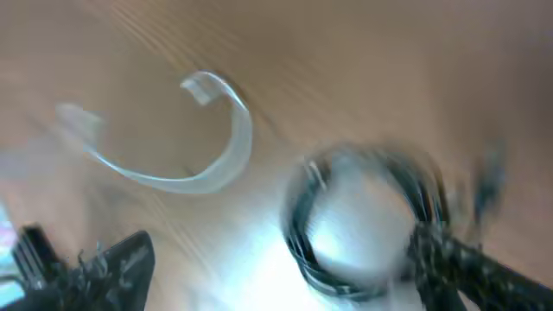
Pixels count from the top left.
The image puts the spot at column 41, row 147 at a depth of 55 cm.
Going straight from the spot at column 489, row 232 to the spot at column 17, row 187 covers 78 cm.
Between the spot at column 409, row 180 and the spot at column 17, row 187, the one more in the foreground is the spot at column 409, row 180.
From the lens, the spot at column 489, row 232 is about 21 cm away.
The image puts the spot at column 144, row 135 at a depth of 41 cm.
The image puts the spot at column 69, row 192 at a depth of 48 cm.
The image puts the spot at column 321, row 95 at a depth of 29 cm.
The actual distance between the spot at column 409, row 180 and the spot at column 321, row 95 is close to 12 cm.
